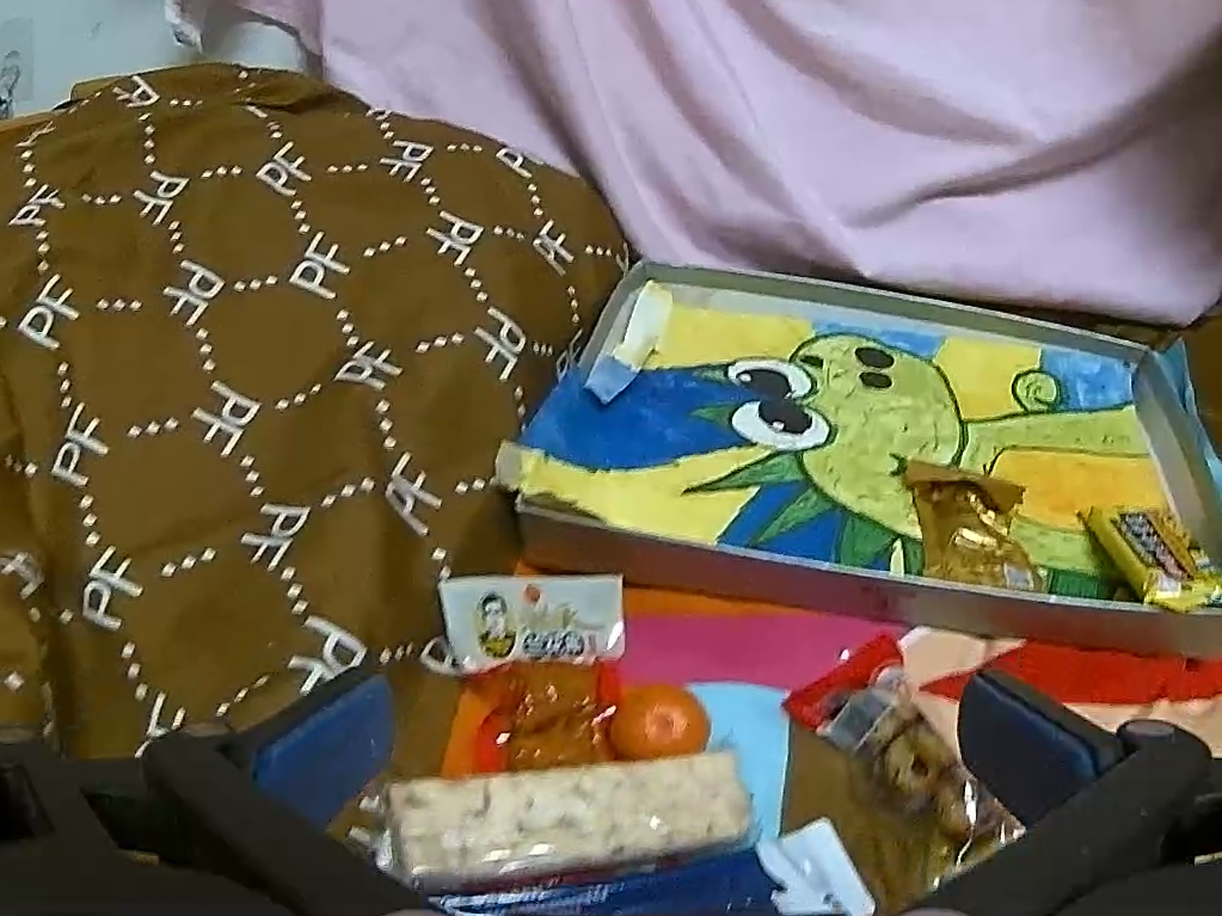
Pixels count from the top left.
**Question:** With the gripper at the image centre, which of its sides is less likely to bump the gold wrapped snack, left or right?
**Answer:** left

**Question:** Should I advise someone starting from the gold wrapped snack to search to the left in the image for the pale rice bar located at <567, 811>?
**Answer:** yes

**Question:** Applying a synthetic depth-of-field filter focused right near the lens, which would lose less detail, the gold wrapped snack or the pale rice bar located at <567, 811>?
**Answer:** the pale rice bar

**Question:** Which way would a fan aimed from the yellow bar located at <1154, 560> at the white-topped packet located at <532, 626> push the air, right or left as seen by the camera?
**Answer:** left

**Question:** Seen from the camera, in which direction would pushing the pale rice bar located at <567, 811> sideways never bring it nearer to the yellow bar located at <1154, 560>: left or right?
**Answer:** left

